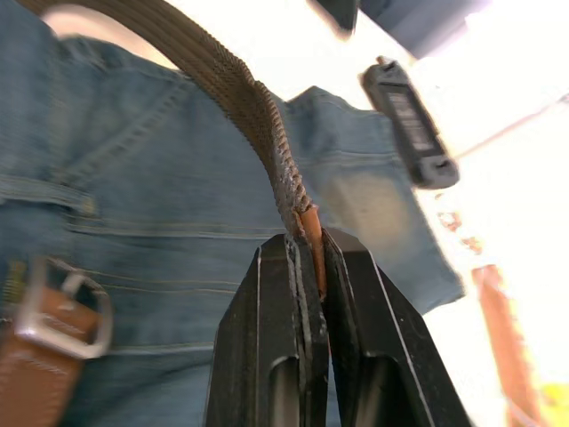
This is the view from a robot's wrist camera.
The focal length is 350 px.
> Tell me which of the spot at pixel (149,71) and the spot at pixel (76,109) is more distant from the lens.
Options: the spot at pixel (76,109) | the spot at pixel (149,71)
the spot at pixel (149,71)
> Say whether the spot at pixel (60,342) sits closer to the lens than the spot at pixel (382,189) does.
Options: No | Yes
Yes
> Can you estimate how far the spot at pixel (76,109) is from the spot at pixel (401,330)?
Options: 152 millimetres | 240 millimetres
240 millimetres
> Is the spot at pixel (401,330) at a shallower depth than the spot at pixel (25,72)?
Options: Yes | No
Yes
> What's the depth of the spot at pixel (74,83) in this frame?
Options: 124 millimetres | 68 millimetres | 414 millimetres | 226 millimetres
226 millimetres
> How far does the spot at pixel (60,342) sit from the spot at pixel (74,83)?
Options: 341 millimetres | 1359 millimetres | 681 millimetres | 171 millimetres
171 millimetres
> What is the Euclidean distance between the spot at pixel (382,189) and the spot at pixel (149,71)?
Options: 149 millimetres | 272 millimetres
272 millimetres
